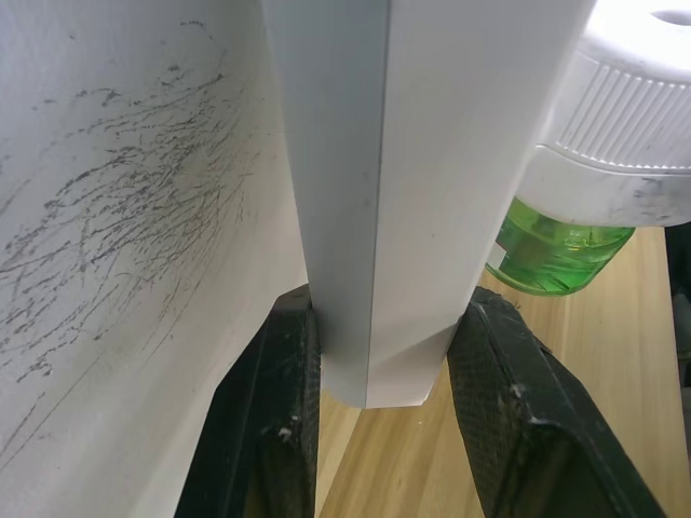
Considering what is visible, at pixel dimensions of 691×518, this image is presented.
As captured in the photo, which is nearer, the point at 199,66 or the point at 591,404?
the point at 591,404

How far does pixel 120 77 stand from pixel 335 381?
2.85 inches

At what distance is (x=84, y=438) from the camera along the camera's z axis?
0.100 m

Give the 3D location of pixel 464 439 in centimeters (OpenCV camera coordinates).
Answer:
(2.2, 3.3, 7.8)

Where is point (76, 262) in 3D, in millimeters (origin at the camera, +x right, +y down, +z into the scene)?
(-49, 1, 78)

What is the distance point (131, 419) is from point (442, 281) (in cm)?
9.4

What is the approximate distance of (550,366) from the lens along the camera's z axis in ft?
0.214

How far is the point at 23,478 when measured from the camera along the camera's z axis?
0.286 feet

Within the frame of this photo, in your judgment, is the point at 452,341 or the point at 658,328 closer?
the point at 452,341

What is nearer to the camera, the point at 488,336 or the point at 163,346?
the point at 488,336

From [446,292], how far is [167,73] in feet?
0.211

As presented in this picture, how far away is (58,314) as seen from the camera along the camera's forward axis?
0.261 ft

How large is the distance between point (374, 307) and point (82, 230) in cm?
5.4

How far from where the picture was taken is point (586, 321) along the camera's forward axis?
1.147 feet

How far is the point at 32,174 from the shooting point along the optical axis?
0.211ft

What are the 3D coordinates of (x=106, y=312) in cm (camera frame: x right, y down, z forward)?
(-5.1, 1.2, 9.1)

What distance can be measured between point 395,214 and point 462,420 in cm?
4.3

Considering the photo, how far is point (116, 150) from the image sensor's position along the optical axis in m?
0.076

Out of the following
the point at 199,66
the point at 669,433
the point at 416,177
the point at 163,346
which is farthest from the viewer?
the point at 669,433

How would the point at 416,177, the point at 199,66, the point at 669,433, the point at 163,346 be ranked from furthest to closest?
the point at 669,433 > the point at 163,346 > the point at 199,66 > the point at 416,177

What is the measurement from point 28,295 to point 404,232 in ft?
0.208

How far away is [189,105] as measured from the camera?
0.087 meters

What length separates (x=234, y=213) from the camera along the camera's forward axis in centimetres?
11.9
